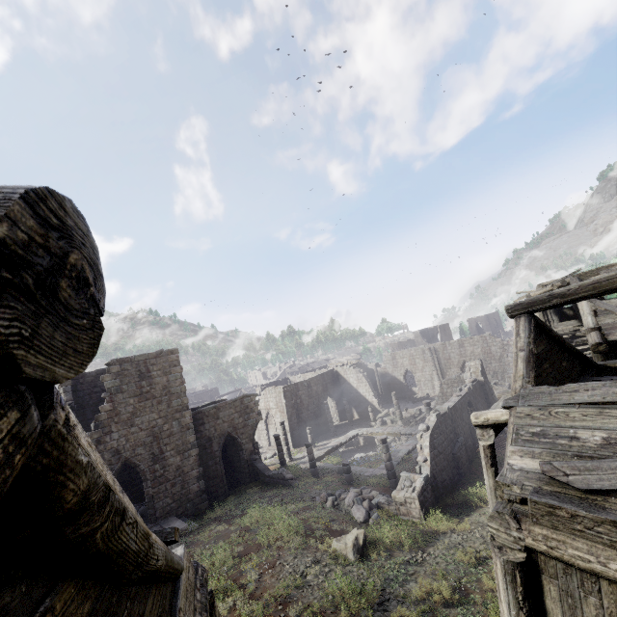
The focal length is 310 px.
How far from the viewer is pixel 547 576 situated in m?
4.70

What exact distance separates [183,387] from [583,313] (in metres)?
22.9

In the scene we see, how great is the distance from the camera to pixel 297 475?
23781mm

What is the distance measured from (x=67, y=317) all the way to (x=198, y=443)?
2369 centimetres

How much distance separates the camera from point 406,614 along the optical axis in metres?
8.31

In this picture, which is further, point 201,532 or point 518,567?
point 201,532

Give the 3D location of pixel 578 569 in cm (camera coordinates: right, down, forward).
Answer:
(383, 369, 437)

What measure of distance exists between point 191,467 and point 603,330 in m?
23.2

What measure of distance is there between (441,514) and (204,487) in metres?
15.1

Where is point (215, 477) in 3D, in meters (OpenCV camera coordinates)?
(-6.49, 11.81, 21.53)

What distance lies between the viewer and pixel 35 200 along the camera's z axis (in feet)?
2.04

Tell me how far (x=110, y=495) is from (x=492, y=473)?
11481 millimetres

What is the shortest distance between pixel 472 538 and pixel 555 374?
8.47 meters

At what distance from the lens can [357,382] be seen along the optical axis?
4034 cm

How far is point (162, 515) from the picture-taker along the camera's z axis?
1797 centimetres

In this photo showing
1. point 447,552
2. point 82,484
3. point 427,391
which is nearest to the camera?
point 82,484

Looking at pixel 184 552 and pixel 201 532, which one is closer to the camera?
pixel 184 552

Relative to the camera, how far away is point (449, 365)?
41625 mm

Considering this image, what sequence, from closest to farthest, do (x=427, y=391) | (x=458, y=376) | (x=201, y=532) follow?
(x=201, y=532)
(x=458, y=376)
(x=427, y=391)

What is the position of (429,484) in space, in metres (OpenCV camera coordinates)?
(5.91, 8.60, 15.08)

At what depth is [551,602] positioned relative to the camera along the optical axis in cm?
467

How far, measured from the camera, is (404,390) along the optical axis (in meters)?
46.3

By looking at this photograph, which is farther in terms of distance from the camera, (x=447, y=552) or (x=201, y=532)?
(x=201, y=532)
